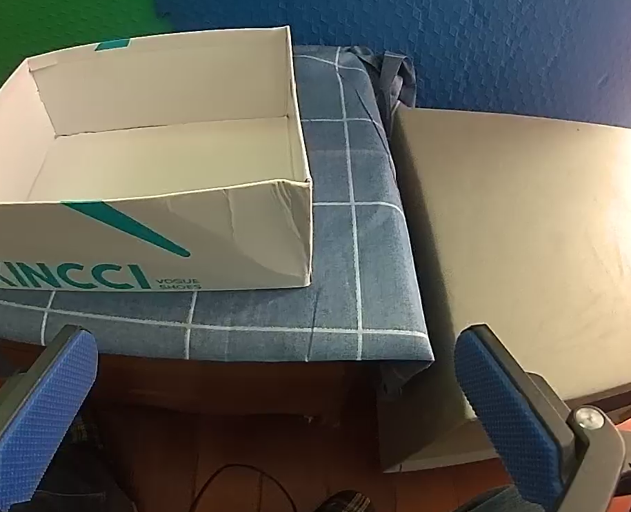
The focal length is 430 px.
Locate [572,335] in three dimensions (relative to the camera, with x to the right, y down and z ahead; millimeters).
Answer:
(238, 79, 340)

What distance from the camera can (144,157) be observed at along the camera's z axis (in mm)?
409

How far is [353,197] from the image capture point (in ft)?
1.267

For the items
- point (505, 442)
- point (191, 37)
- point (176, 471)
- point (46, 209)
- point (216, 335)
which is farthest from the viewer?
point (176, 471)

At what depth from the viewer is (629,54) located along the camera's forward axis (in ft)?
1.839

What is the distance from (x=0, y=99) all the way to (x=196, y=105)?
21.4 cm

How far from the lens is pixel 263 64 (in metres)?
0.402

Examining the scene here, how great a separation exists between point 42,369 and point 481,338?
0.105 meters

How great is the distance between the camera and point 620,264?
0.387 metres

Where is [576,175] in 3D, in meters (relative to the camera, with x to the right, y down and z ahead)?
(0.336, -0.092, 0.467)

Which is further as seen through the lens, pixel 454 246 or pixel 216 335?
pixel 454 246

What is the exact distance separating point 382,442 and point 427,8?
649 millimetres

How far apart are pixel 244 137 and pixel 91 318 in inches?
9.52

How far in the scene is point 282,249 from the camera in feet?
0.942

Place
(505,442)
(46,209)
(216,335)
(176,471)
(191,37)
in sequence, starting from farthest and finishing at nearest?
1. (176,471)
2. (191,37)
3. (216,335)
4. (46,209)
5. (505,442)

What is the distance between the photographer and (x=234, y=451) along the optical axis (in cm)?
68.9

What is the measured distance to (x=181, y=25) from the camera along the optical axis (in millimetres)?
554

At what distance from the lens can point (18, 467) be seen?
0.200ft

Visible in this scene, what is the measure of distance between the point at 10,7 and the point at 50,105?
0.314m

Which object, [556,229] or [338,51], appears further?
[338,51]

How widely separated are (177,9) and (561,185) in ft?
1.914

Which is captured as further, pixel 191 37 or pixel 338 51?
pixel 338 51

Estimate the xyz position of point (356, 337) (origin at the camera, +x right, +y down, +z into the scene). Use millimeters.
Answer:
(30, 60, 308)
